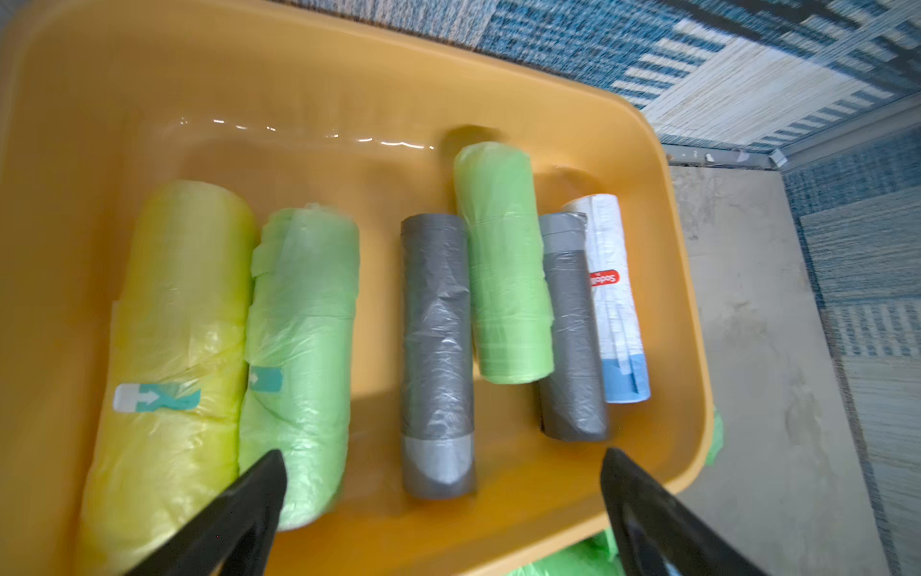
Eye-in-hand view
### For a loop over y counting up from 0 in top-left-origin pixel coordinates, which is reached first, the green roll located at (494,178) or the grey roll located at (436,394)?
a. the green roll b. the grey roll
a. the green roll

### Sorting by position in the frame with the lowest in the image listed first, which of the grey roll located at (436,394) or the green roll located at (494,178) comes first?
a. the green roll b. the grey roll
b. the grey roll

